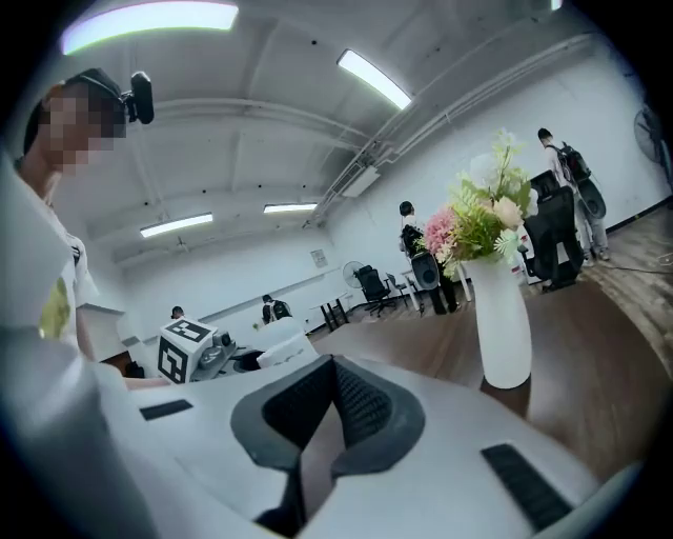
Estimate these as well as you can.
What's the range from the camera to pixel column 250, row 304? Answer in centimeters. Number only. 339
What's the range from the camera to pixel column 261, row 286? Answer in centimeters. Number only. 360
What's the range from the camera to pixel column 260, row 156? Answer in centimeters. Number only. 209
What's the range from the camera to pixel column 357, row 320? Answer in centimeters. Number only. 359
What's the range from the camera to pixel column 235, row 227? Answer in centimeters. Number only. 326
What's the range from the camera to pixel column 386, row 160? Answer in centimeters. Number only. 254
